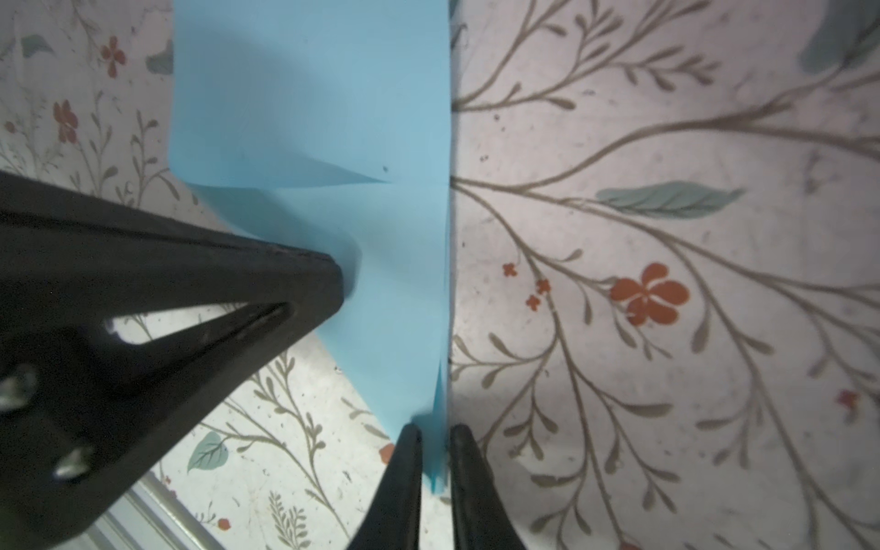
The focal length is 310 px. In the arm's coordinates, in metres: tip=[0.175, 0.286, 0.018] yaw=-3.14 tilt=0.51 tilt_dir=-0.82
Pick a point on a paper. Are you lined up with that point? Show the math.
Paper: pixel (310, 111)
Where the gripper would land: (439, 436)
Offset right in the picture ≈ -0.042 m
Offset up in the picture ≈ 0.097 m
Picture right, in the arm's axes = (cos(yaw), sin(yaw)) = (cos(-3.14), sin(-3.14)) = (-1.000, -0.002)
Picture up, in the arm's axes = (-sin(yaw), cos(yaw)) = (0.002, -1.000)
Move = offset right × picture right + offset up × picture up = -0.042 × (-1.000, -0.002) + 0.097 × (0.002, -1.000) = (0.042, -0.097) m
Target = tip + move = (0.175, 0.286) + (0.042, -0.097) = (0.217, 0.189) m
Distance to move = √(0.042² + (-0.097)²) = 0.106 m
Lined up (within 0.02 m)? 0.106 ≥ 0.02, so no
